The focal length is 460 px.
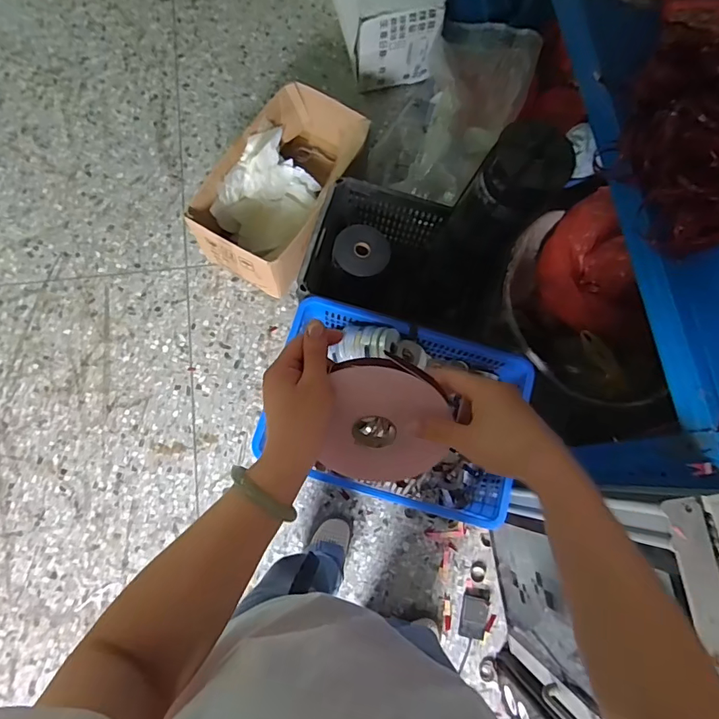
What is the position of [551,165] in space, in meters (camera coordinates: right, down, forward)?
(0.347, -0.350, 0.835)

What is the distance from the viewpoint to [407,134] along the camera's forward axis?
1.576 meters

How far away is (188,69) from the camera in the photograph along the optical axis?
5.407 feet

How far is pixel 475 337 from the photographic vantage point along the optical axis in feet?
4.313

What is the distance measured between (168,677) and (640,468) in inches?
29.52

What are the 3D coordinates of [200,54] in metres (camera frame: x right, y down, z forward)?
(-0.572, -1.100, 1.670)

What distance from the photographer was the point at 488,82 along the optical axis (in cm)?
140.6

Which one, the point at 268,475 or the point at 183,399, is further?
the point at 183,399

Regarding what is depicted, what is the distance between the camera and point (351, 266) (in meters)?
1.237

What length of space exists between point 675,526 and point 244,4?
2.101 meters

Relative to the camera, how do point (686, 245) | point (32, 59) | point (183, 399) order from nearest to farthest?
point (686, 245)
point (183, 399)
point (32, 59)

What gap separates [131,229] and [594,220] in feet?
4.534

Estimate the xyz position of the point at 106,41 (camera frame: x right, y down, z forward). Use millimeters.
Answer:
(-914, -1150, 1673)

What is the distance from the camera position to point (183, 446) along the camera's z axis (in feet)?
4.364

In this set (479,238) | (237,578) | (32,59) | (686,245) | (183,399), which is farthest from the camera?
(32,59)

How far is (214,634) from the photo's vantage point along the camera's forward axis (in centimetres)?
37.2

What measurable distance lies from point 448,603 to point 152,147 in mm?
1712

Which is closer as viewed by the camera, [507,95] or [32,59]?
[507,95]

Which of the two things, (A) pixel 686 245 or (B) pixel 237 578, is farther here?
(A) pixel 686 245

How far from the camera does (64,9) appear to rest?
1686 mm

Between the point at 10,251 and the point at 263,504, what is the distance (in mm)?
1522

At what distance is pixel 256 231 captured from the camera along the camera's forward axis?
1.449 meters

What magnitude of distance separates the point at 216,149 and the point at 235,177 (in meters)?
0.311
